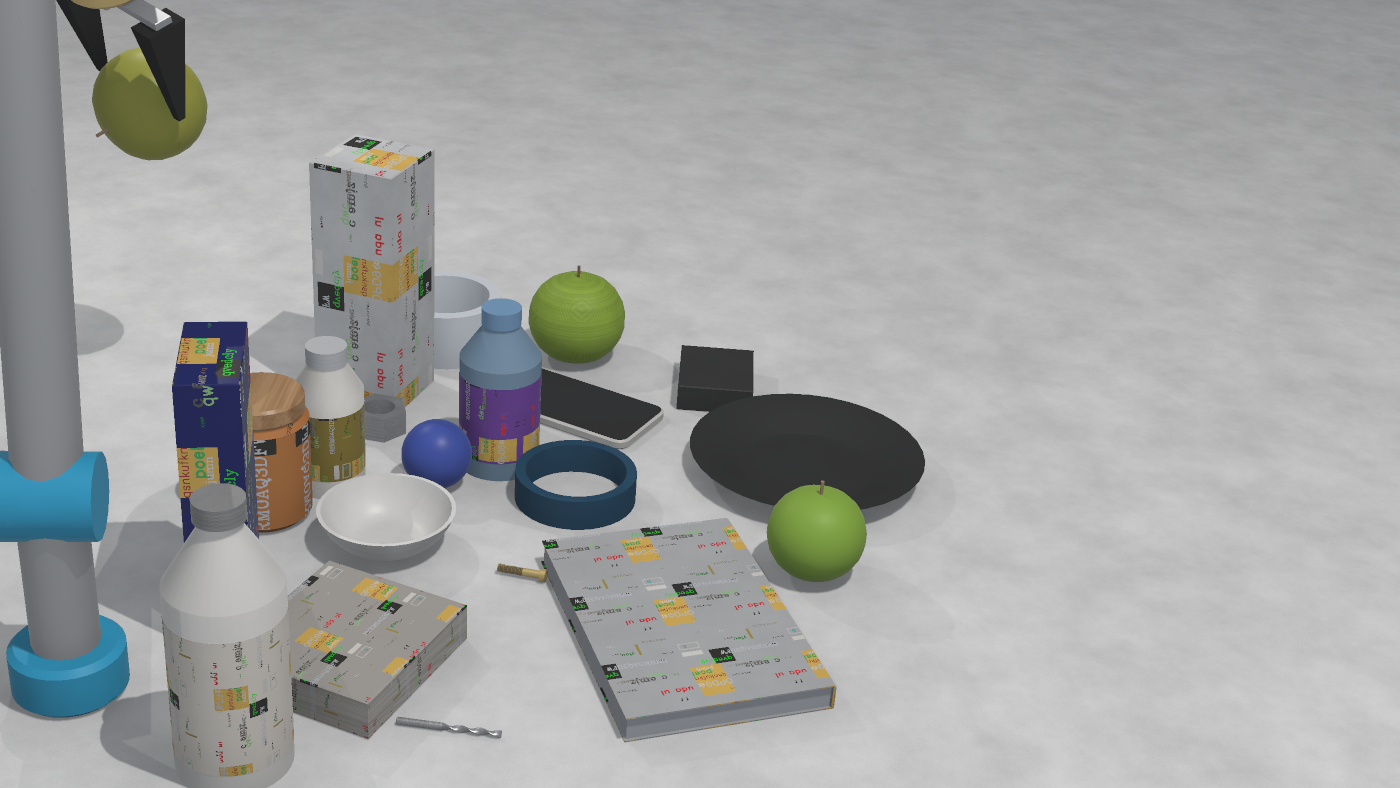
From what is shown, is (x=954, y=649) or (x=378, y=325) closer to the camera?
(x=954, y=649)

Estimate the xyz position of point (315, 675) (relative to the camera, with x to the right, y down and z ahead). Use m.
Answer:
(-0.235, 0.172, 1.096)

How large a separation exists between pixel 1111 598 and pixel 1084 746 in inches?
6.97

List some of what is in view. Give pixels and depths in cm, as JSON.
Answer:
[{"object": "bolt", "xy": [524, 572], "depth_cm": 124.9}, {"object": "plate", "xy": [806, 449], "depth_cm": 143.5}]

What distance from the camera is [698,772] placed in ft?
3.557

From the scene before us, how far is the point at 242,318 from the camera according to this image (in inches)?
62.18

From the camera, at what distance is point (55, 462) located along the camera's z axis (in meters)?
1.025

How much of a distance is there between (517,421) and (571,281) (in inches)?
8.16

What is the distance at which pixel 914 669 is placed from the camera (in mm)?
1192

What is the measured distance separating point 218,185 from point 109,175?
0.114 meters

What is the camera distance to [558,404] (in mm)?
1464

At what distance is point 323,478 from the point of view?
4.323 ft

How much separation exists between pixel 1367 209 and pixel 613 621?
47.90 inches

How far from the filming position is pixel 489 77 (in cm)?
221.0

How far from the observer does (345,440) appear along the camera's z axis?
1309 mm

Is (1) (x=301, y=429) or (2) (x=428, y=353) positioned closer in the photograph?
(1) (x=301, y=429)

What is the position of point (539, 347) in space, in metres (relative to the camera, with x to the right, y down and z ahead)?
(-0.138, -0.040, 1.538)

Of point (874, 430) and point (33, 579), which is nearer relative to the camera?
point (33, 579)
